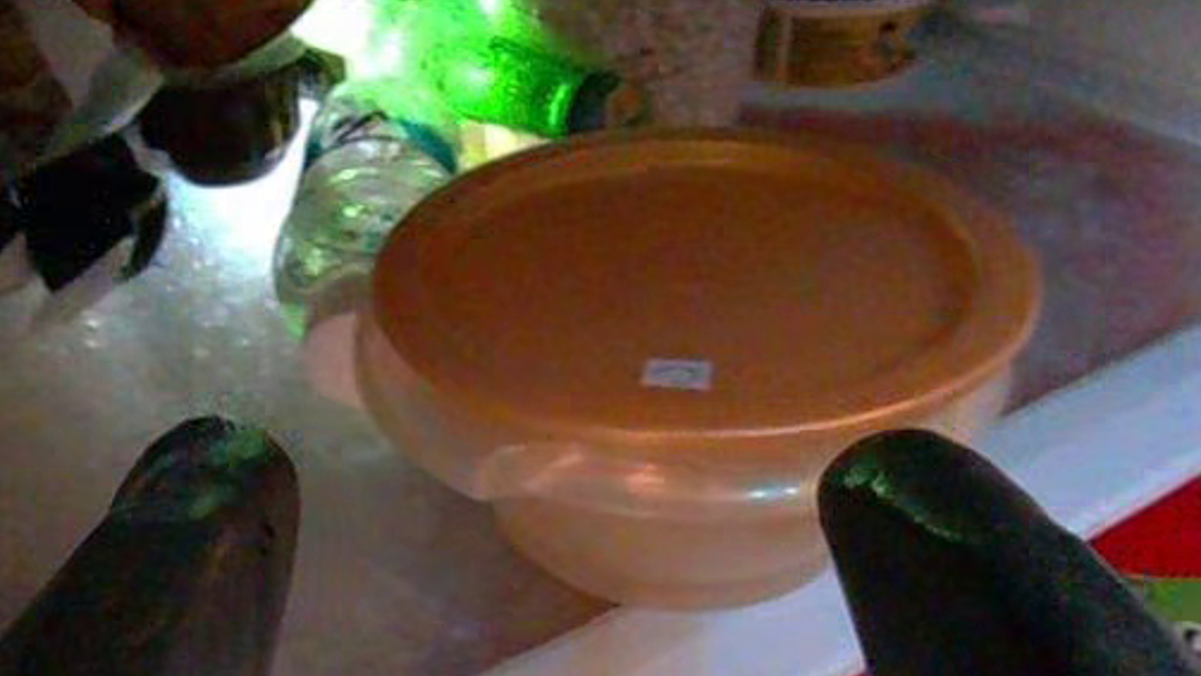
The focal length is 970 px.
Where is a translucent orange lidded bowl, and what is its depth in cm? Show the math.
Pixel: (686, 347)
Opposite edges: (356, 369), (1011, 369)
Size in pixels = 1011 - 356 = 655 px
Real size ~ 11.9 cm
Distance from the camera = focal length * real size / size in pixels = 970 * 11.9 / 655 = 17.6 cm
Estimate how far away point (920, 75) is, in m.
0.389
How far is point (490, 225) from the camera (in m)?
0.220
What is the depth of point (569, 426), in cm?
16.0
